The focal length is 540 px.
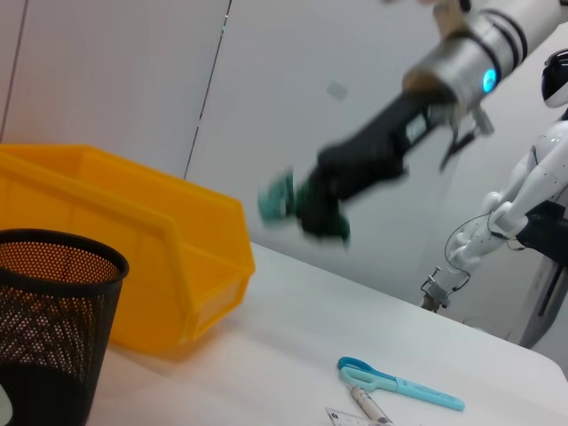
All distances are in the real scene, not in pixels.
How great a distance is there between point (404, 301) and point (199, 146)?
0.406 m

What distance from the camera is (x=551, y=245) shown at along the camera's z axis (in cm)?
186.9

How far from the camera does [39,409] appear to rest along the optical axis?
297mm

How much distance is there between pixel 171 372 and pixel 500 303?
224.2 centimetres

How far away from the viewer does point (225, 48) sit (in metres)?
0.844

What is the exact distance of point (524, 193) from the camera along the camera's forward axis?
1757 millimetres

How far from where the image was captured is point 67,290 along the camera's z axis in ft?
0.924

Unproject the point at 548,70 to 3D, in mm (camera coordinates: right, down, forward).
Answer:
(934, -502, 1888)

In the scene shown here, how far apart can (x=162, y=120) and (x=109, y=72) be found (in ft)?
0.522

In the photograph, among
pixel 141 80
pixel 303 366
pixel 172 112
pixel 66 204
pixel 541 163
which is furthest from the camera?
pixel 541 163

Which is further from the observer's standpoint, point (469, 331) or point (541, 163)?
point (541, 163)

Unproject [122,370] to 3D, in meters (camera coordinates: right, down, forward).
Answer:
(-0.116, 0.116, 0.406)

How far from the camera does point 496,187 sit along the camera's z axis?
7.760 feet

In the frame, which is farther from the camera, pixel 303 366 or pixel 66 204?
pixel 303 366

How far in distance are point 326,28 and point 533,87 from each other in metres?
1.790

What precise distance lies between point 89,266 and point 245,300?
27.6cm

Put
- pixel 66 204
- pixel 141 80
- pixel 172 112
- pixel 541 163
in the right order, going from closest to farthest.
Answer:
pixel 66 204 → pixel 141 80 → pixel 172 112 → pixel 541 163

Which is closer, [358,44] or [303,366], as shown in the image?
[303,366]

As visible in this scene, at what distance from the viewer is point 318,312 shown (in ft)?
2.087

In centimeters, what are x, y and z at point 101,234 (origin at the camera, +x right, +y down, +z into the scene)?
(-13.6, 1.5, 41.7)

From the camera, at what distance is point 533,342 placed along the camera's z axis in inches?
76.87

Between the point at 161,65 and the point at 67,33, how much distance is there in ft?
0.633

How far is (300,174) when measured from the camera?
84.4 centimetres
